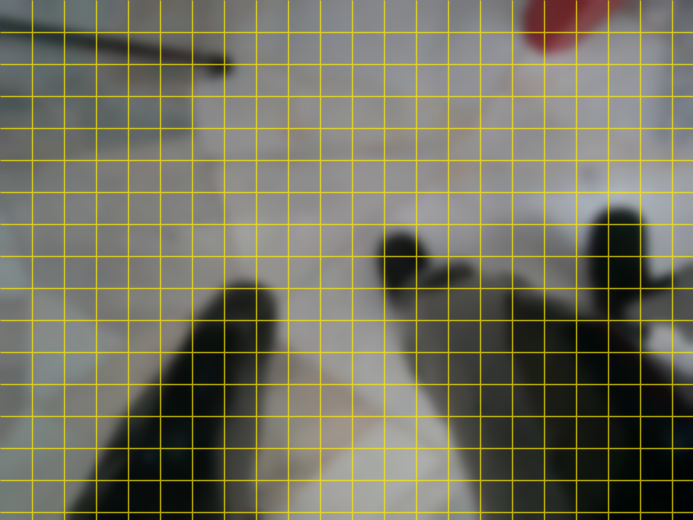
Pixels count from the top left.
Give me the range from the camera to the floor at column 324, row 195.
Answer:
632 millimetres, roughly.
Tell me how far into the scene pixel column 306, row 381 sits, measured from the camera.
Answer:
658 millimetres.
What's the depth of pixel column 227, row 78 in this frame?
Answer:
Maybe 622 millimetres.
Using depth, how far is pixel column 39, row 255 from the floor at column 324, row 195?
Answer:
Around 442 millimetres.
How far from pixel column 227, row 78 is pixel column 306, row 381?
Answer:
I get 454 millimetres.
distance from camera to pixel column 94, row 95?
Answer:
632 millimetres or so.
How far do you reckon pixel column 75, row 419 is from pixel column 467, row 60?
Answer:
Straight line: 798 millimetres.
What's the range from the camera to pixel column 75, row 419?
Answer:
Approximately 686 millimetres.
